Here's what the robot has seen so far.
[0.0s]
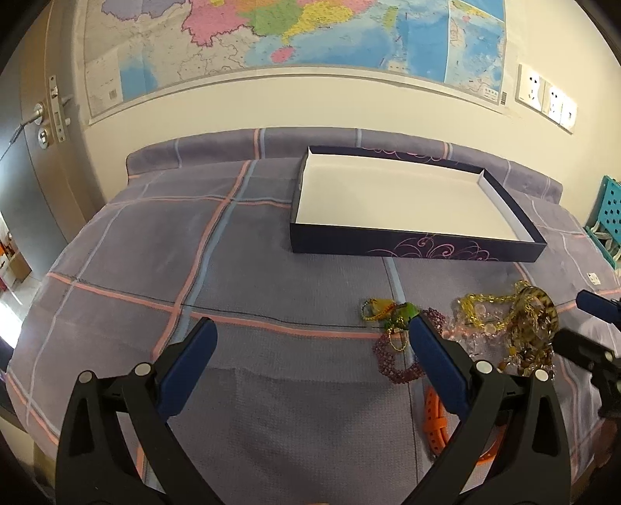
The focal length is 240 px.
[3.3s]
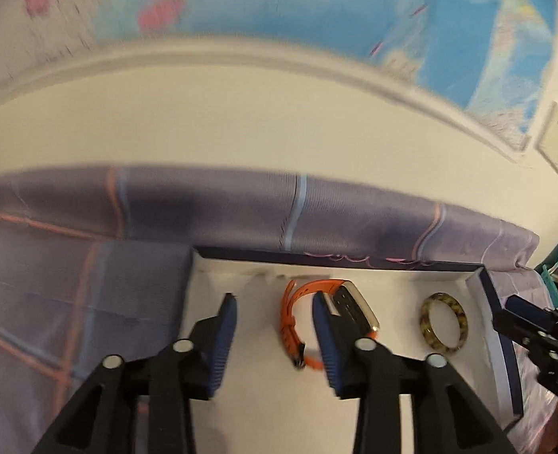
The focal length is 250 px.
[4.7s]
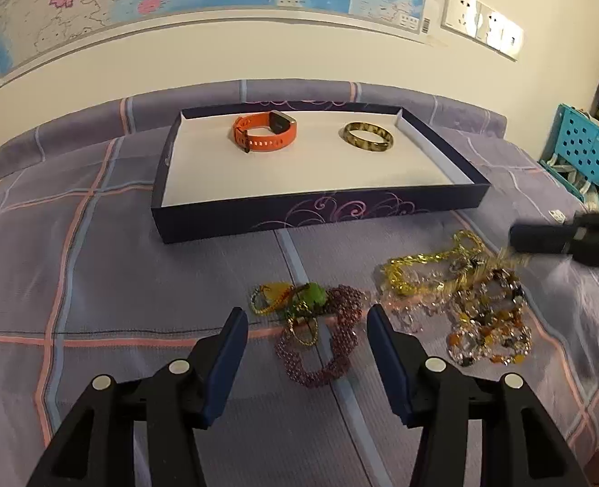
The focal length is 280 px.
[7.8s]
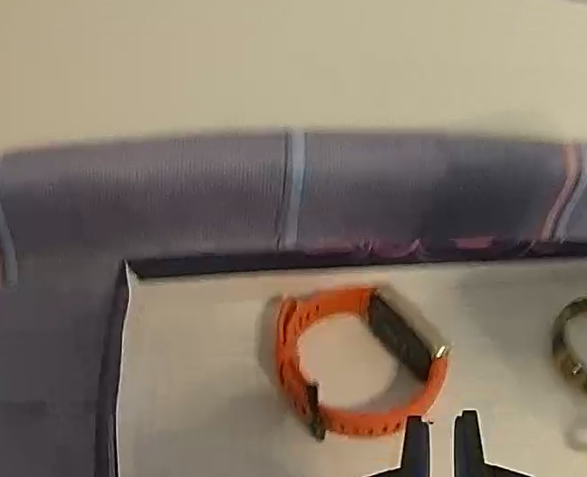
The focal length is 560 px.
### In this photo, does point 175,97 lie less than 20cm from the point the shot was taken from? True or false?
false

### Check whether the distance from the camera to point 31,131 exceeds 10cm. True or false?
true

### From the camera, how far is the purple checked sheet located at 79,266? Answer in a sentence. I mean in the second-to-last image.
I'd say 15.3cm.

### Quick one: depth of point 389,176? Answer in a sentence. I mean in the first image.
Point 389,176 sits about 31.0cm away.

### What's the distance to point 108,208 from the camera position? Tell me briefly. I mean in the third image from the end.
Looks like 19.5cm.

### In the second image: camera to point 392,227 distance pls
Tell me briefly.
23.8cm, roughly.

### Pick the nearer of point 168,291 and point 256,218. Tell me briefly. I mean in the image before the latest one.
Point 168,291.

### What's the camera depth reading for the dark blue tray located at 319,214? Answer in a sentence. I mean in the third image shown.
The dark blue tray located at 319,214 sits about 19.8cm away.

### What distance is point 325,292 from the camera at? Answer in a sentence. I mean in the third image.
The depth is 15.9cm.

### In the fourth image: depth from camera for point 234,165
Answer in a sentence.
It's roughly 27.9cm from the lens.

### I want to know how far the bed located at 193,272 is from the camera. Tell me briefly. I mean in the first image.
Roughly 18.7cm.

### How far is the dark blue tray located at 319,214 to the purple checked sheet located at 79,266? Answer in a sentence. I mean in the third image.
The distance is about 18.1cm.

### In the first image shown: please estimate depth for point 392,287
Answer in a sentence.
That's 18.2cm.

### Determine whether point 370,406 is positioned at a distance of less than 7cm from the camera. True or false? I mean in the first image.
false

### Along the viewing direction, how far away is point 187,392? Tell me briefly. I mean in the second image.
Roughly 6.2cm from the viewpoint.

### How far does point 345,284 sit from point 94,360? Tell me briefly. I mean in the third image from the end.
Best guess: 18.6cm.

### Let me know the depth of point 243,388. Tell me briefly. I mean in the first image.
Roughly 12.2cm.

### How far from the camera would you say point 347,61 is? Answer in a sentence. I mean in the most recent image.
It's roughly 27.2cm from the lens.

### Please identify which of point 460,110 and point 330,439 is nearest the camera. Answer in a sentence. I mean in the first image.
Point 330,439 is nearer the lens.

